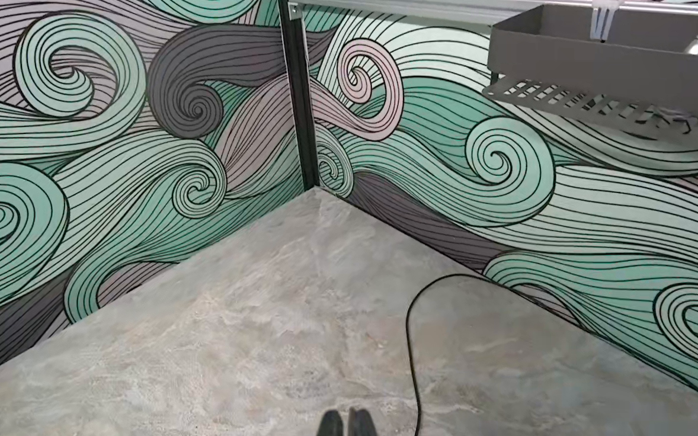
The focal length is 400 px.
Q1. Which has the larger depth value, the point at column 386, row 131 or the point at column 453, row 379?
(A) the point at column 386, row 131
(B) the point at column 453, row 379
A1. A

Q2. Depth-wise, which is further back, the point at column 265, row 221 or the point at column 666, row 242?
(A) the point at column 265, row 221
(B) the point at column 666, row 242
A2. A

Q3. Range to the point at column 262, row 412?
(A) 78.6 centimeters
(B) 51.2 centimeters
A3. B

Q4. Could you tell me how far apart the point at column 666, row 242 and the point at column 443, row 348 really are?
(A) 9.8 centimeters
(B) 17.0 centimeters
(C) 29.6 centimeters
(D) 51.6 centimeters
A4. C

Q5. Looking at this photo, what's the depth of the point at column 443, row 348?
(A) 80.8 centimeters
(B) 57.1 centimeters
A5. B

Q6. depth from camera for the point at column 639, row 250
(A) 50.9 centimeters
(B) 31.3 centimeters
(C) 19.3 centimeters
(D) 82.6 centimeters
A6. A

